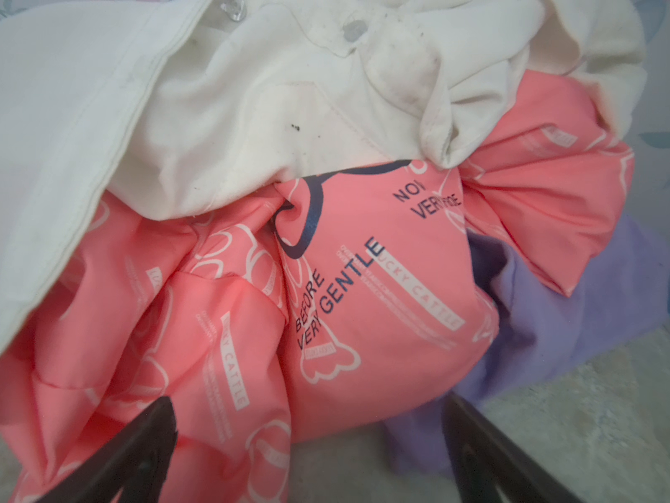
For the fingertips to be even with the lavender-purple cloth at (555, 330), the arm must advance five centimetres.
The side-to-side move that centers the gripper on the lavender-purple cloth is thirteen centimetres right.
